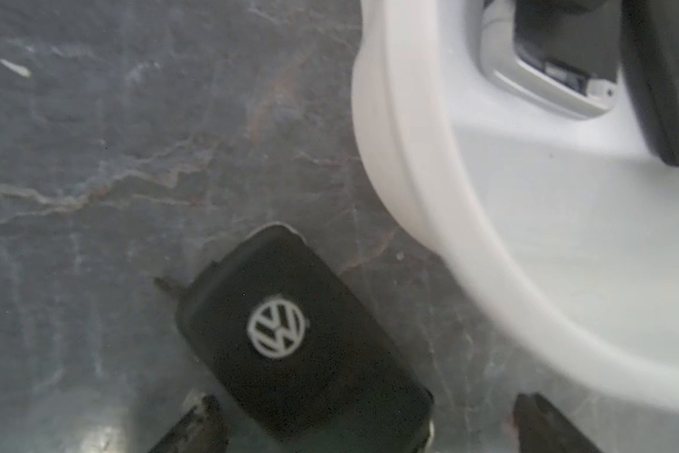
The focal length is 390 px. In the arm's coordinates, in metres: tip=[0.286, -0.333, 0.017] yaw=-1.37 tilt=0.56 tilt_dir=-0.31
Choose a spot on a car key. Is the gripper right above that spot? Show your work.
Car key: at (297, 356)
Where the gripper would land: (368, 412)
Error right in the picture ≈ -0.017 m
Error up in the picture ≈ 0.016 m
Picture right, in the arm's axes = (cos(yaw), sin(yaw)) = (cos(-1.37), sin(-1.37)) = (0.199, -0.980)
Picture up, in the arm's axes = (-sin(yaw), cos(yaw)) = (0.980, 0.199)
Move = error right × picture right + error up × picture up = -0.017 × (0.199, -0.980) + 0.016 × (0.980, 0.199) = (0.012, 0.020) m
Goal = tip + move = (0.286, -0.333) + (0.012, 0.020) = (0.298, -0.313) m
Distance to move = √(0.012² + 0.020²) = 0.023 m
Lined up (within 0.02 m)? 0.023 ≥ 0.02, so no
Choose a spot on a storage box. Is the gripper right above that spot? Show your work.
Storage box: at (394, 107)
Where the gripper would land: (368, 412)
Error right in the picture ≈ -0.013 m, after correcting for the viewing angle (in raw pixels, the point is right of the landing spot)
Error up in the picture ≈ 0.059 m
Picture right, in the arm's axes = (cos(yaw), sin(yaw)) = (cos(-1.37), sin(-1.37)) = (0.199, -0.980)
Picture up, in the arm's axes = (-sin(yaw), cos(yaw)) = (0.980, 0.199)
Move = error right × picture right + error up × picture up = -0.013 × (0.199, -0.980) + 0.059 × (0.980, 0.199) = (0.055, 0.024) m
Goal = tip + move = (0.286, -0.333) + (0.055, 0.024) = (0.341, -0.309) m
Distance to move = √(0.055² + 0.024²) = 0.060 m
Lined up (within 0.02 m)? 0.060 ≥ 0.02, so no
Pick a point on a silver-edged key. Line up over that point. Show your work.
Silver-edged key: at (540, 76)
Where the gripper would land: (368, 412)
Error right in the picture ≈ 0.046 m
Error up in the picture ≈ 0.078 m
Picture right, in the arm's axes = (cos(yaw), sin(yaw)) = (cos(-1.37), sin(-1.37)) = (0.199, -0.980)
Picture up, in the arm's axes = (-sin(yaw), cos(yaw)) = (0.980, 0.199)
Move = error right × picture right + error up × picture up = 0.046 × (0.199, -0.980) + 0.078 × (0.980, 0.199) = (0.086, -0.030) m
Goal = tip + move = (0.286, -0.333) + (0.086, -0.030) = (0.372, -0.363) m
Distance to move = √(0.086² + (-0.030)²) = 0.091 m
Lined up to begin with (within 0.02 m)? 0.091 ≥ 0.02, so no
